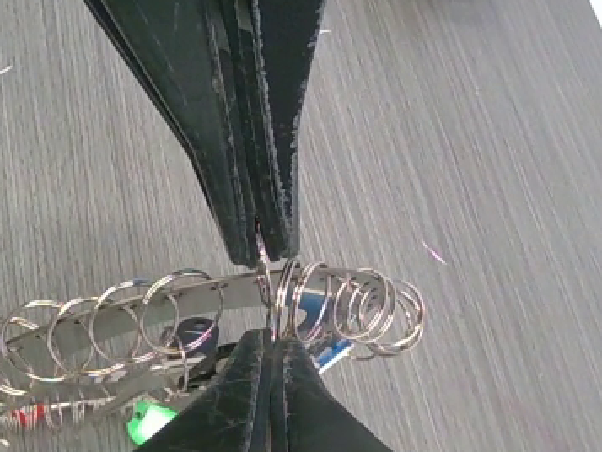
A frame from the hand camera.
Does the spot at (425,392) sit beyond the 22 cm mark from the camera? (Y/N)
Y
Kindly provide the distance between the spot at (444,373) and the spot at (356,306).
about 22.5 cm
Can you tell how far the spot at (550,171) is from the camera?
about 56.4 cm
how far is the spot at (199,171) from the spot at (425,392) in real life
about 30.6 cm
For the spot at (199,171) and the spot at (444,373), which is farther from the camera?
the spot at (444,373)
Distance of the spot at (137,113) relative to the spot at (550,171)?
about 35.1 cm
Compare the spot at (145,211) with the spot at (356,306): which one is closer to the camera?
the spot at (356,306)
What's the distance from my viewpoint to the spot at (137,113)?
about 39.2 cm
